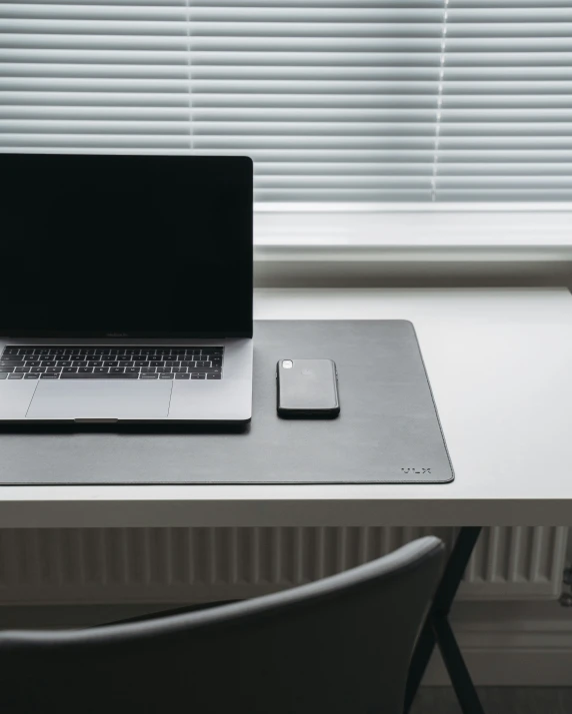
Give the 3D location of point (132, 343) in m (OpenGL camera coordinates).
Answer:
(-0.22, 0.02, -1.24)

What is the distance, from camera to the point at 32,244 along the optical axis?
1.21 m

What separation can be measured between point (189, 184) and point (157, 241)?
0.31 ft

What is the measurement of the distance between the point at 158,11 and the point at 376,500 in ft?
3.22

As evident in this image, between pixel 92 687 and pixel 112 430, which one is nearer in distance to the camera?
pixel 92 687

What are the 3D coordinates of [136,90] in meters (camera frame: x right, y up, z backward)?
(-0.27, 0.48, -1.52)

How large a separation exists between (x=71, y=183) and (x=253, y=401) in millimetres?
400

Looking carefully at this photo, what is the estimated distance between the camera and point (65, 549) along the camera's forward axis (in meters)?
1.56

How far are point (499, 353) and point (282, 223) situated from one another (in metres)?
0.53

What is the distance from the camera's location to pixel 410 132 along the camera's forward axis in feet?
5.14

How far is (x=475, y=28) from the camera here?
1.50 m

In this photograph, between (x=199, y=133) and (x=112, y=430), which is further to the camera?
(x=199, y=133)

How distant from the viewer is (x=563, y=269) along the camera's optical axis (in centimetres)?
158

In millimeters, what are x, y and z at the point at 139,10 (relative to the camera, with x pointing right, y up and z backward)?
(-255, 605, -1478)

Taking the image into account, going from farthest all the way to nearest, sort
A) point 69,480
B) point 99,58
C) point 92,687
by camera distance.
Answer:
point 99,58 > point 69,480 > point 92,687

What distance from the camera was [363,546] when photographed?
1.55 metres

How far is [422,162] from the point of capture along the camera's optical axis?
1.58m

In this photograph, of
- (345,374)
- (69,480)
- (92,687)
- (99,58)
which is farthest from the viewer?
(99,58)

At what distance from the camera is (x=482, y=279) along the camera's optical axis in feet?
5.21

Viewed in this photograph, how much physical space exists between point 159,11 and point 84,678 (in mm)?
1200

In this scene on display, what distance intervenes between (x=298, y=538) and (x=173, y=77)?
0.86 meters

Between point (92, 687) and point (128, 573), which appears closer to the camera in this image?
point (92, 687)

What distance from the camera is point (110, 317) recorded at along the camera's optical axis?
1237mm
